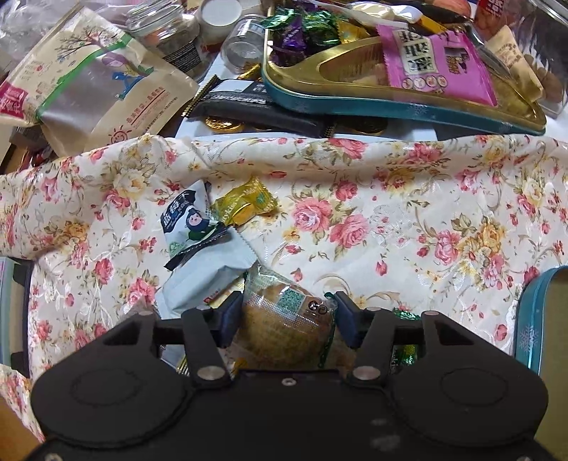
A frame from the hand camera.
What is the direct line distance between the surface at x=355, y=168 and the surface at x=124, y=90 (inches)? -> Approximately 8.6 in.
does the surface at x=409, y=310 sit closer to the lens than the surface at x=124, y=90 does -> Yes.
I'd like the distance from the camera to the surface at x=355, y=168. Give it in inches. -> Approximately 6.7 in.
From the camera, how far is the surface at x=396, y=98 (inches)? -> Approximately 6.5 in.
Depth to the surface at x=273, y=311, please. Give it in inches. -> Approximately 4.9 in.
